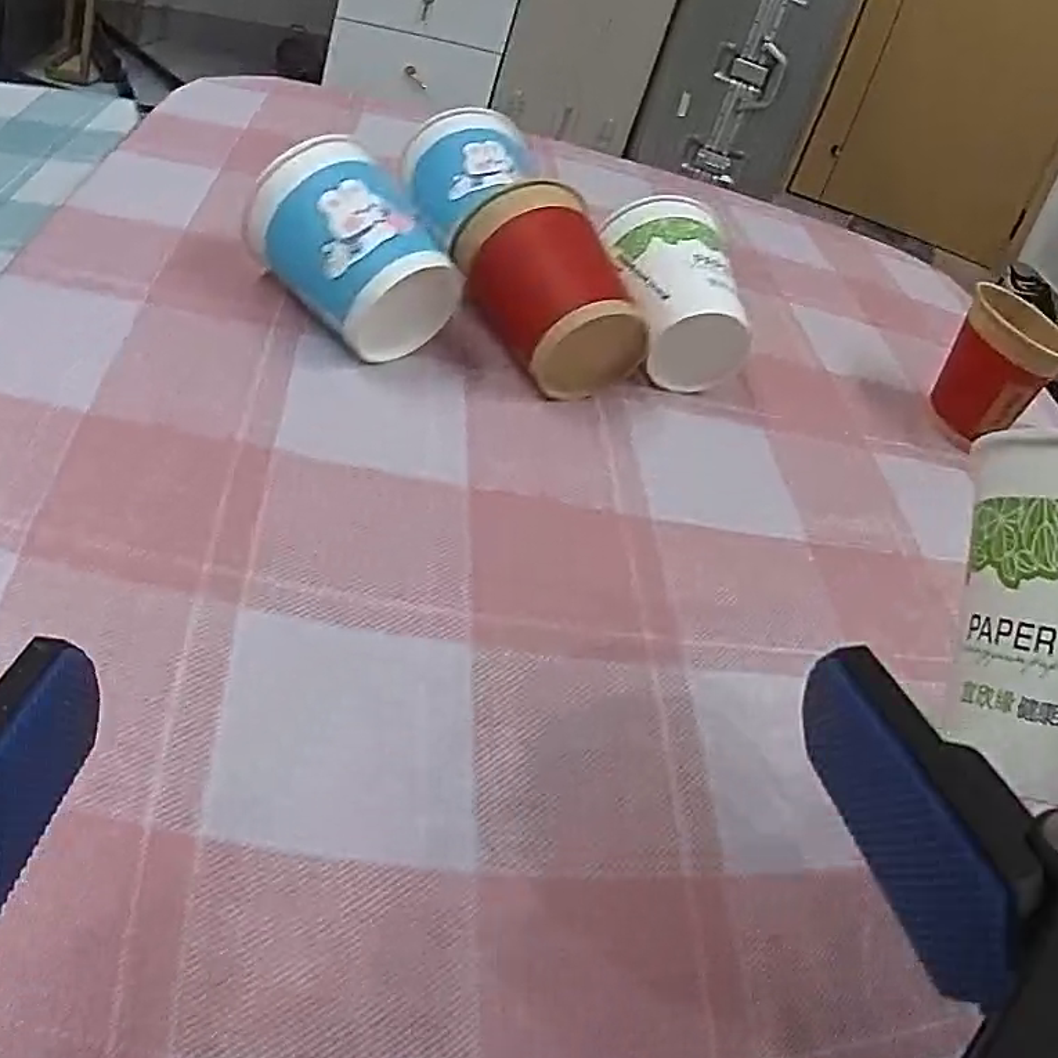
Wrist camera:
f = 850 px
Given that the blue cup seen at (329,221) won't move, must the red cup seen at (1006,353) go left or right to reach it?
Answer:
left
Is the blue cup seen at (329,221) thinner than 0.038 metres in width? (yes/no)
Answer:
No.
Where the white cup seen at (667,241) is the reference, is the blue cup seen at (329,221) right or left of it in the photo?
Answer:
left
